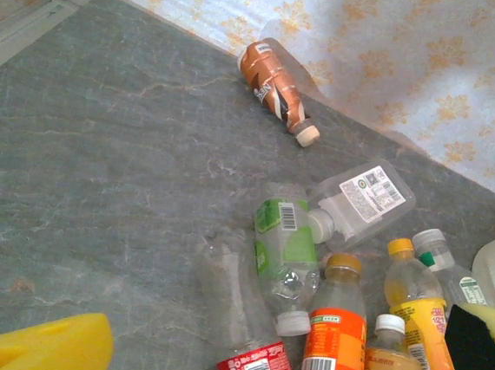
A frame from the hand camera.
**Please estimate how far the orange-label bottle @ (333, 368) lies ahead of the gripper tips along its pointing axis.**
About 13.4 cm

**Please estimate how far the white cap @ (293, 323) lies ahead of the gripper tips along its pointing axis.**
About 17.2 cm

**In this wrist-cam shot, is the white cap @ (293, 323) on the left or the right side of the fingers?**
Right

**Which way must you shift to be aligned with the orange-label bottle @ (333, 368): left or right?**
Right

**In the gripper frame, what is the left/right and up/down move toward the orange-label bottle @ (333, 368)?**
4.9 cm to the right and 19.4 cm down

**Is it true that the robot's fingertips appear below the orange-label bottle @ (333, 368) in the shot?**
No

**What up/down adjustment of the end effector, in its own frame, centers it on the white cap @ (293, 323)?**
18.0 cm down

